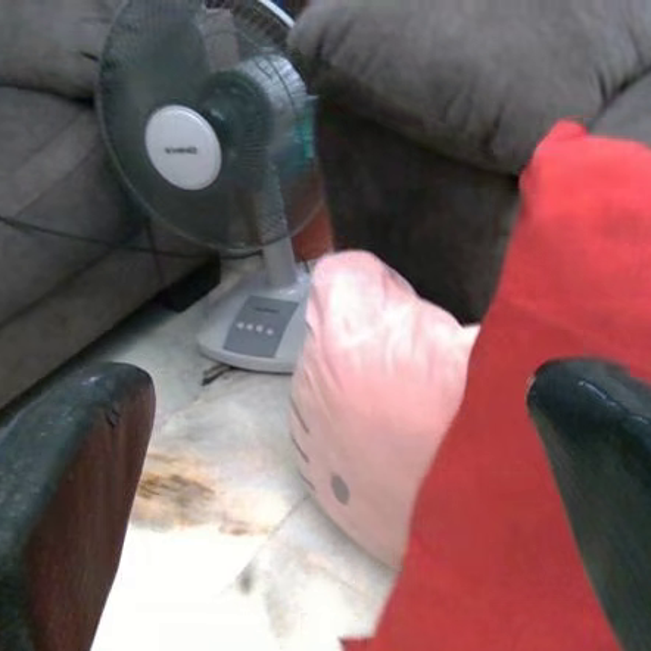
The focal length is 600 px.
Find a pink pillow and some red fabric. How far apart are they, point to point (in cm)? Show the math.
Pink pillow: pixel (377, 393), depth ≈ 56.5 cm
Red fabric: pixel (639, 265), depth ≈ 31.0 cm
Gap across the image ≈ 13.7 cm
Depth gap = 56.5 − 31.0 = 25.5 cm
Distance = √(gap across the image² + depth gap²) = √(13.7² + 25.5²) = 28.9 cm
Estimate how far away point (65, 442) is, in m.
0.07
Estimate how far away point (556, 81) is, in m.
0.47
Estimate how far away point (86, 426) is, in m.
0.07
